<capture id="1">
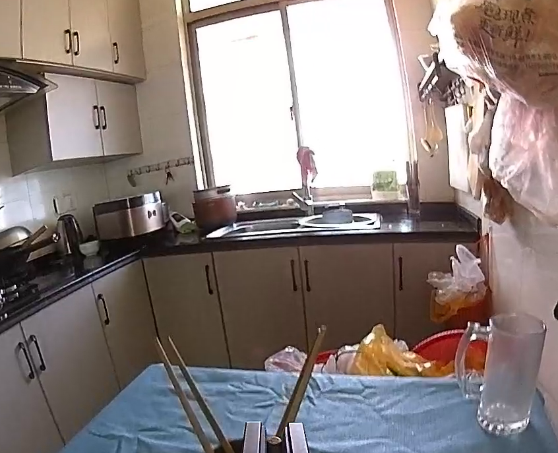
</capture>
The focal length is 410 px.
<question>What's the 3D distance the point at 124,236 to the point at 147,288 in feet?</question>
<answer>about 0.9 ft</answer>
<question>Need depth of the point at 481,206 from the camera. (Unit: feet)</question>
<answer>about 4.5 ft</answer>
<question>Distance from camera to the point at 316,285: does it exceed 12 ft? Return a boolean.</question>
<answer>false</answer>
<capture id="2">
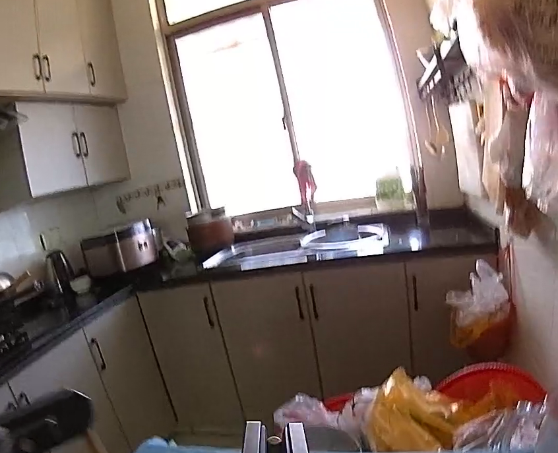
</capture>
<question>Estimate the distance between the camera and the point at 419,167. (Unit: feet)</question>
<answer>about 5.7 ft</answer>
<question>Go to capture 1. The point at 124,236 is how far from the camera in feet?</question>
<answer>about 5.8 ft</answer>
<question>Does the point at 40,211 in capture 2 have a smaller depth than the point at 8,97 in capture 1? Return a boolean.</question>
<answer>false</answer>
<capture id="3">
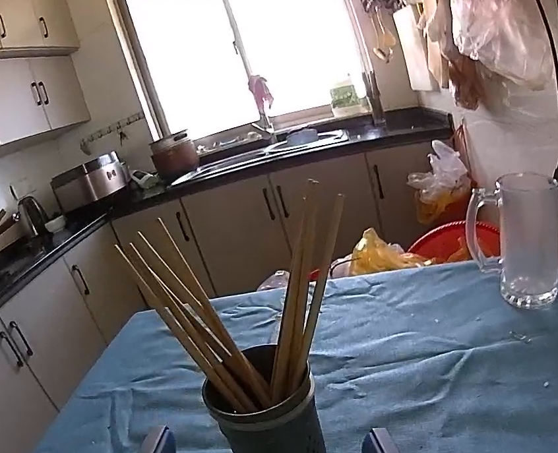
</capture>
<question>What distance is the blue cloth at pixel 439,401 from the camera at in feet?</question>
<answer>about 1.1 ft</answer>
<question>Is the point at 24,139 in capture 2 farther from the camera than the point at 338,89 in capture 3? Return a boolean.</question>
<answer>false</answer>
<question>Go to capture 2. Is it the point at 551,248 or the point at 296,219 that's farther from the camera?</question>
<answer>the point at 296,219</answer>
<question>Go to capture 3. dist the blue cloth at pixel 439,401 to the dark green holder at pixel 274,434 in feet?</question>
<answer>about 0.6 ft</answer>
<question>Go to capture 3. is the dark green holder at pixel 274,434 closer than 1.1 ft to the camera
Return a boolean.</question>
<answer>true</answer>
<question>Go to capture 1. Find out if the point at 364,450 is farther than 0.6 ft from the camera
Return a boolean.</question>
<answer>true</answer>
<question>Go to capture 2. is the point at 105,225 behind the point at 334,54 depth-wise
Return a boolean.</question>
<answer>true</answer>
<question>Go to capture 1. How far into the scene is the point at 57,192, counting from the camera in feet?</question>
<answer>about 6.4 ft</answer>
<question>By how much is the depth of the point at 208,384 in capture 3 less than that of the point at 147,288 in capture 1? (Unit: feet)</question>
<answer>5.0 ft</answer>
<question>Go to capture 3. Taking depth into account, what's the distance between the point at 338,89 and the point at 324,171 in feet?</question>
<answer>about 2.2 ft</answer>
